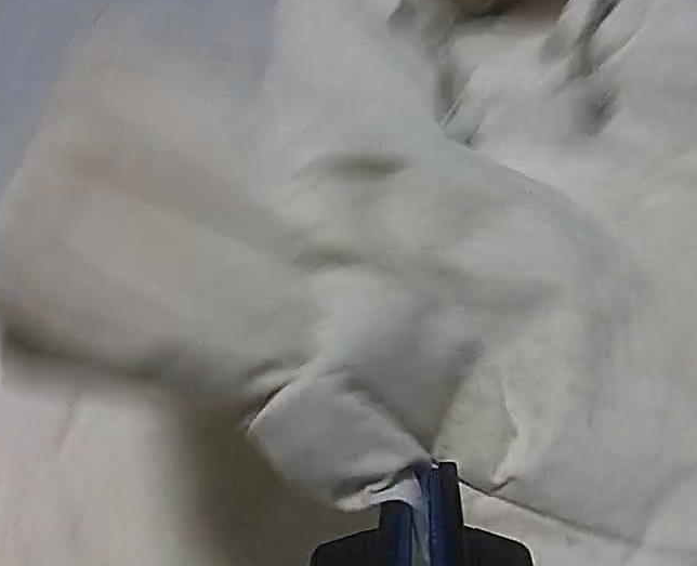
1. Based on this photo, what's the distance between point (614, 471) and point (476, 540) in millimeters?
About 84 millimetres
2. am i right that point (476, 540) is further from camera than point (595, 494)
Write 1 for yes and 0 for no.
0
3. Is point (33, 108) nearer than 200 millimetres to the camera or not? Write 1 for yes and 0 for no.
0
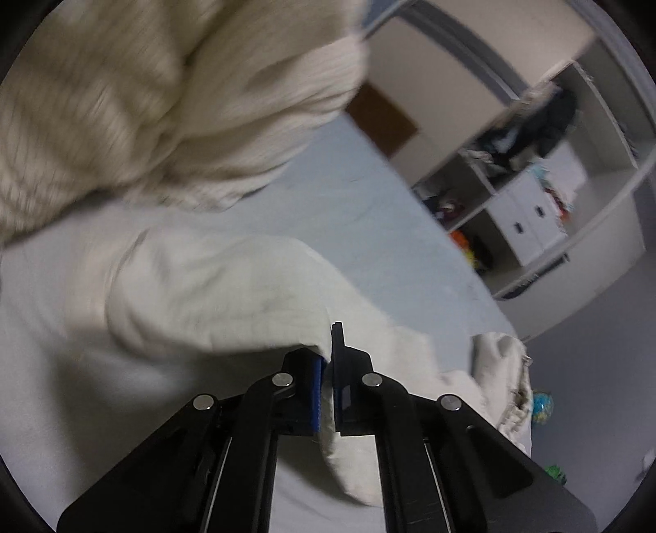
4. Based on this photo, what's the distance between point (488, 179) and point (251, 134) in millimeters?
About 1528 millimetres
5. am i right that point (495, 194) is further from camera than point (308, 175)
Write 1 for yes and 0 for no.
1
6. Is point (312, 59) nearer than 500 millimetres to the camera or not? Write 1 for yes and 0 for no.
1
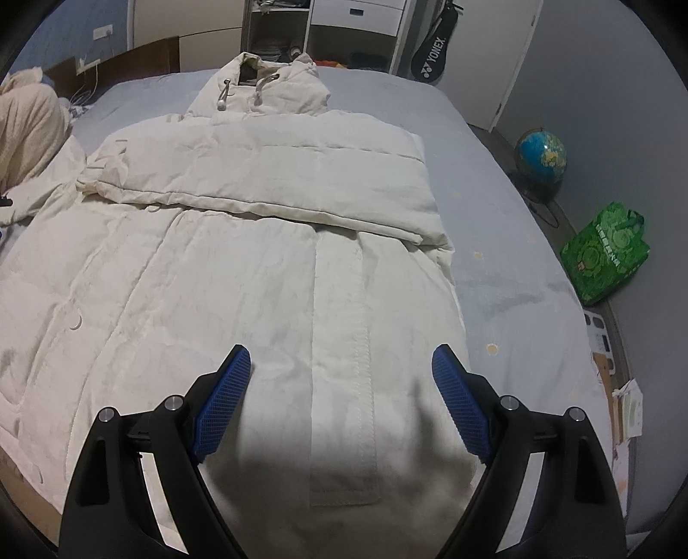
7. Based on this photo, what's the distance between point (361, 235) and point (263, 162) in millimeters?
About 125 millimetres
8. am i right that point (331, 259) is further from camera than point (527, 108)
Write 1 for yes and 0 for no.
0
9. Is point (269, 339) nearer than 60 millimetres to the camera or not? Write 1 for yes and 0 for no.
0
